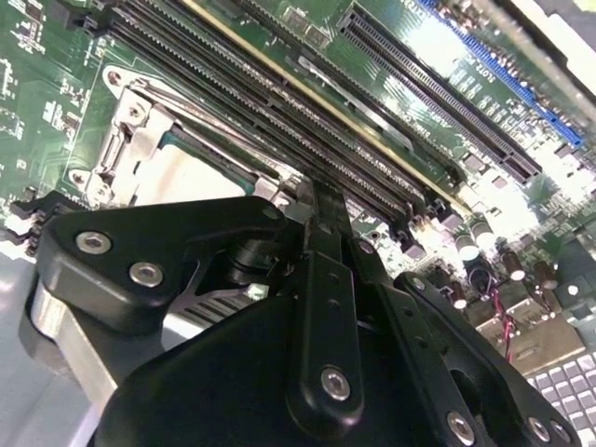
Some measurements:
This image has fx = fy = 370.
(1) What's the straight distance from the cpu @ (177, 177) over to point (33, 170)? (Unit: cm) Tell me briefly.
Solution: approx 8 centimeters
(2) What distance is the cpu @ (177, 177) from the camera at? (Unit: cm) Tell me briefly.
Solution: 16 centimeters or so.
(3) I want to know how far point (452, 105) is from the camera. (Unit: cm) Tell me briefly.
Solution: Roughly 12 centimeters from the viewpoint.
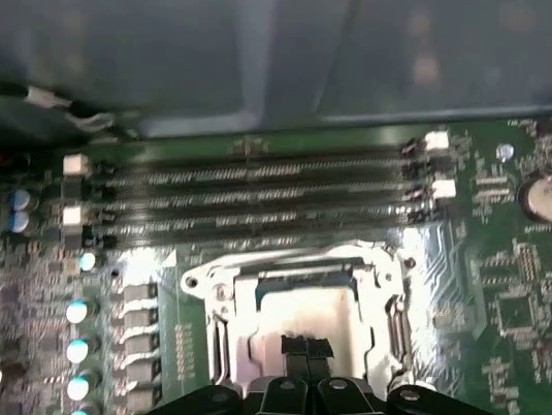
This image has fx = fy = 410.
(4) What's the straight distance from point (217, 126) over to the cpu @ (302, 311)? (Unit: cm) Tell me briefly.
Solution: approx 9 centimeters
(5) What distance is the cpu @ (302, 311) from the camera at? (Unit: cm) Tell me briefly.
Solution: 17 centimeters or so.
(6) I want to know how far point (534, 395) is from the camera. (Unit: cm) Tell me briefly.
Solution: Roughly 18 centimeters from the viewpoint.
